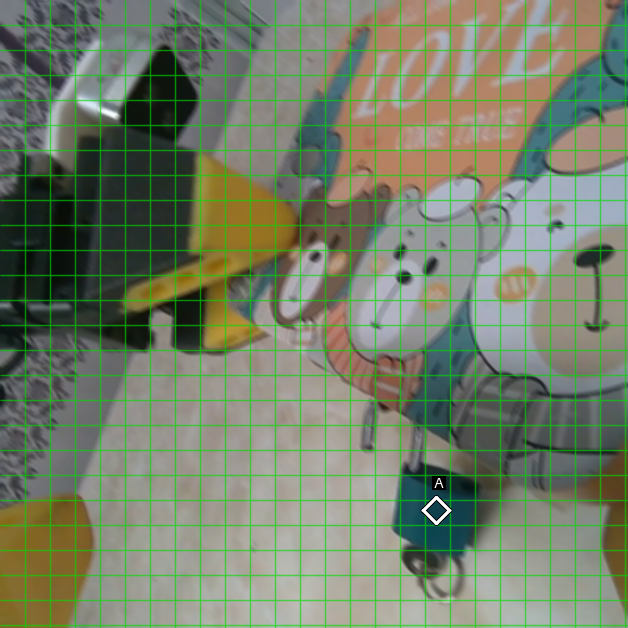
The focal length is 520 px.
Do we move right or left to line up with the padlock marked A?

right

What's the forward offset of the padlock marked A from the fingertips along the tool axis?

approx. 0.046 m

